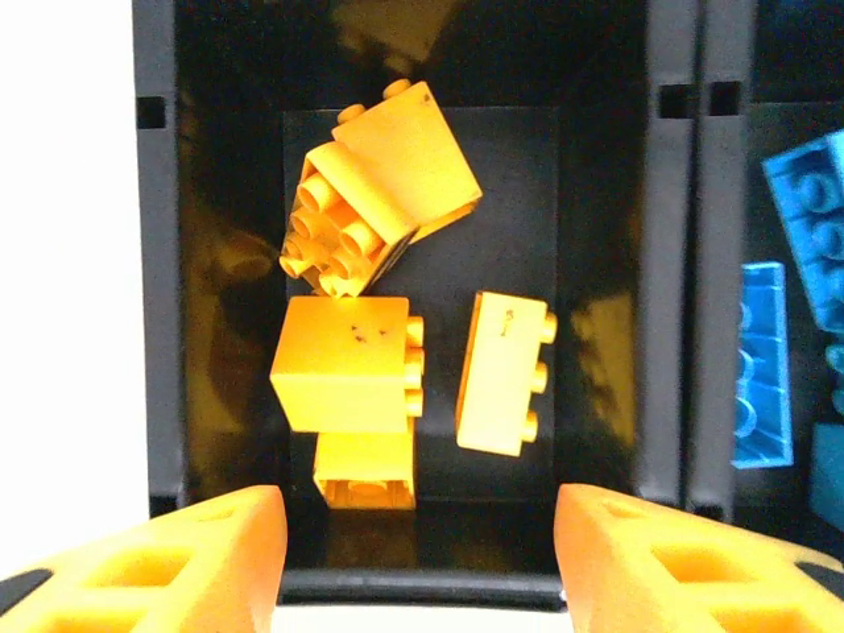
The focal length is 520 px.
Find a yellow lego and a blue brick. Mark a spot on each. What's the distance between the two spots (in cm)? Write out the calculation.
Yellow lego: pixel (503, 372), depth ≈ 15.8 cm
Blue brick: pixel (762, 409), depth ≈ 16.7 cm
Gap in the image plane ≈ 8.7 cm
Depth gap = 16.7 − 15.8 = 0.9 cm
Total distance = √(gap in the image plane² + depth gap²) = √(8.7² + 0.9²) = 8.7 cm
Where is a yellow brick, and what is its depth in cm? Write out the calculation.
Location: (361, 468)
Edge pixels: (314, 465), (413, 463)
Size in the image = √((413 − 314)² + (465 − 463)²) = 99 px
Actual size ≈ 3.2 cm
Depth = focal length × actual size / size in the image = 520 × 3.2 / 99 = 16.8 cm
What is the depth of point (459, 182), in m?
0.153
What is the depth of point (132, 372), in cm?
20.0
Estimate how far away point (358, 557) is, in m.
0.160
